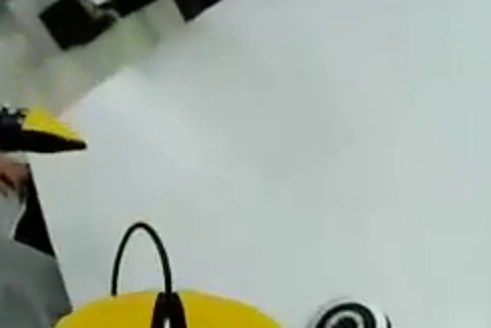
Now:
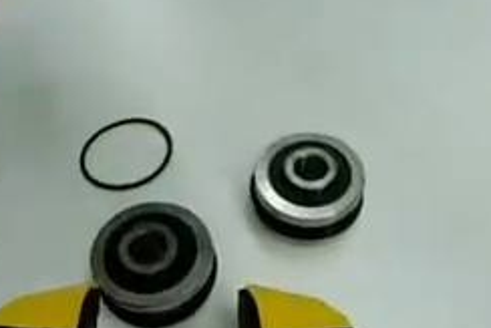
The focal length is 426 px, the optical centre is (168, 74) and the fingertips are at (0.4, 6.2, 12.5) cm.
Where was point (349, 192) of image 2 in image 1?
out of view
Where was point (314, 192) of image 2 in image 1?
out of view
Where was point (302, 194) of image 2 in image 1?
out of view
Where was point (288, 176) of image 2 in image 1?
out of view
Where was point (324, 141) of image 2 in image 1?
[352, 302]
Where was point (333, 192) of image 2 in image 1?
out of view
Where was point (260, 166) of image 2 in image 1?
out of view
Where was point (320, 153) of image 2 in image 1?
[350, 314]
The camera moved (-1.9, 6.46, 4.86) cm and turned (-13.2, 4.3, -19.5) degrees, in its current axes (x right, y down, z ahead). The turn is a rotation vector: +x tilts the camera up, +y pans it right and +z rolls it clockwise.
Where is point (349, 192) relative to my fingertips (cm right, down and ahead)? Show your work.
In image 1: out of view, so can't triangulate
Depth by eye ≈ 13.6 cm
Right of the camera ≈ 6.3 cm
Down from the camera ≈ 4.1 cm
From the fingertips = (right, down, depth) − fingertips = (6.3, 4.1, 13.6) − (0.4, 6.2, 12.5) = (5.9, -2.1, 1.1) cm
Between the fingers? no
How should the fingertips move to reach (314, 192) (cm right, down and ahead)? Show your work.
In image 1: out of view, so can't triangulate
Depth by eye ≈ 13.8 cm
Right of the camera ≈ 5.1 cm
Down from the camera ≈ 4.1 cm
From the fingertips = (right, down, depth) − fingertips = (5.1, 4.1, 13.8) − (0.4, 6.2, 12.5) = (4.7, -2.1, 1.3) cm
Between the fingers? no
